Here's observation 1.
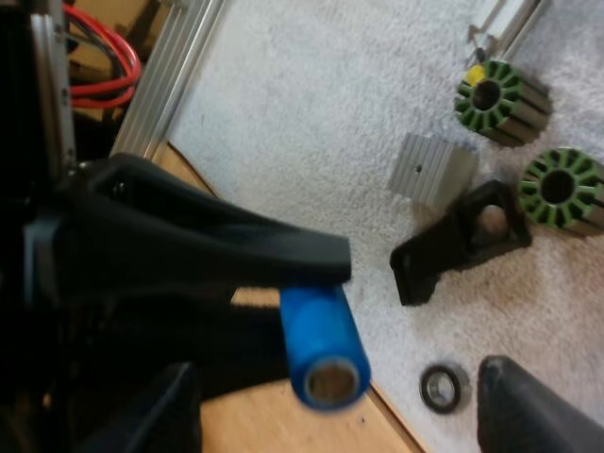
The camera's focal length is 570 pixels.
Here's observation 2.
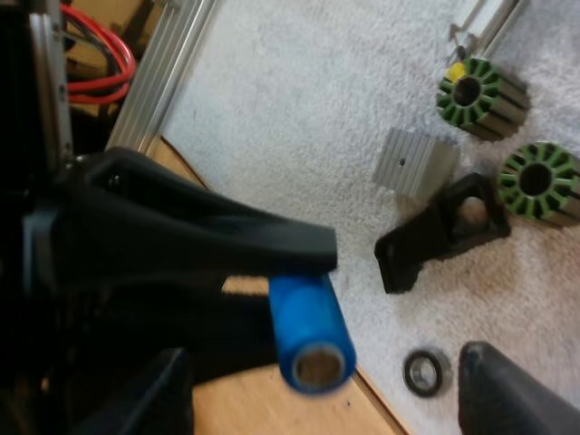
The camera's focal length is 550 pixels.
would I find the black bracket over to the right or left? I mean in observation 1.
right
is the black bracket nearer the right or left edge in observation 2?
right
